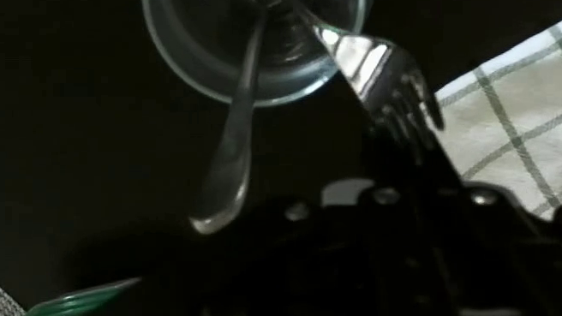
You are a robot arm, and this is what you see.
depth offset the spot at (156, 253) relative to the spot at (547, 90): 6.1 centimetres
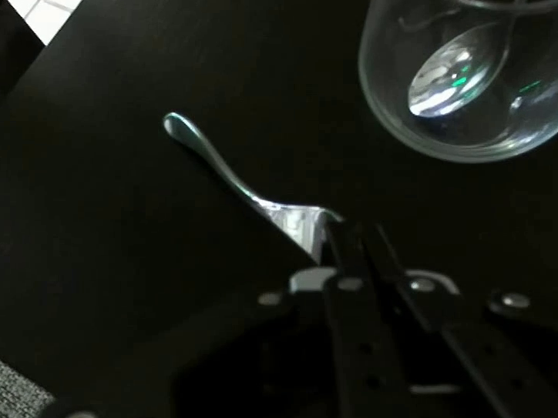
depth offset the spot at (27, 78) relative to the cup at (491, 78): 8.0 centimetres
